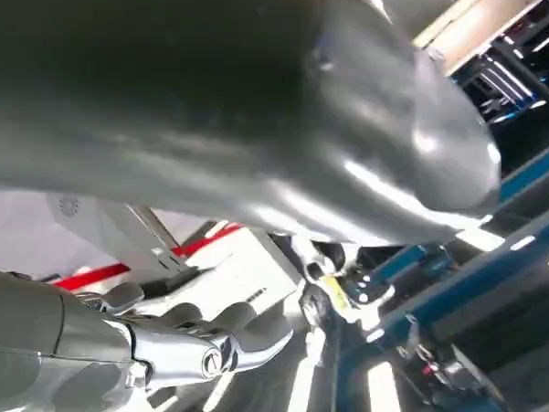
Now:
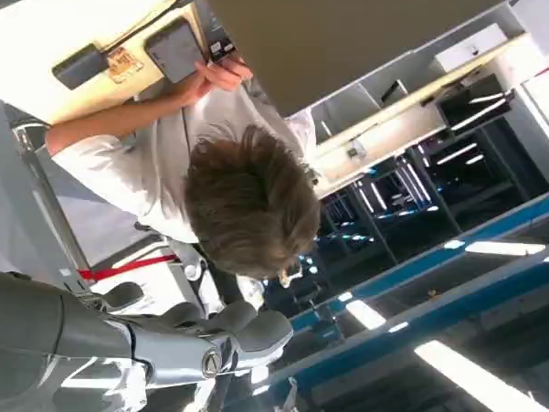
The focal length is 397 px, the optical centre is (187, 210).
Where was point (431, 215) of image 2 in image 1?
[537, 112]
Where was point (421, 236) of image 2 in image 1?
[528, 139]
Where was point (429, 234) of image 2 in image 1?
[539, 134]
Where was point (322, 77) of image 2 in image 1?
out of view
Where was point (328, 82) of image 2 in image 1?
out of view
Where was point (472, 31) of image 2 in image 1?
out of view
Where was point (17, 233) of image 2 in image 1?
[105, 224]
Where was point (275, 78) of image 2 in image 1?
out of view
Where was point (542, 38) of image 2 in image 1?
out of view
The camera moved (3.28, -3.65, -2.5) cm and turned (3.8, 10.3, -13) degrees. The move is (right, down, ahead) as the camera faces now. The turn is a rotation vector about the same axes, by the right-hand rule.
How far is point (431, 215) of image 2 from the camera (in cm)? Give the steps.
Same point in image 1: (537, 112)
Lens distortion: small
Without the rotation = (537, 112) rotated by (-3.8, -10.3, 13) degrees = (433, 213)
Disparity in x = 433 − 431 = 2 px, too small to triangulate
Depth by eye ≈ 578.0 cm
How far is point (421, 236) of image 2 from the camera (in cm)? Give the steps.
Same point in image 1: (528, 139)
Lens distortion: small
Without the rotation = (528, 139) rotated by (-3.8, -10.3, 13) degrees = (422, 234)
Disparity in y = 234 − 236 = -2 px, too small to triangulate
Depth by eye ≈ 582.3 cm
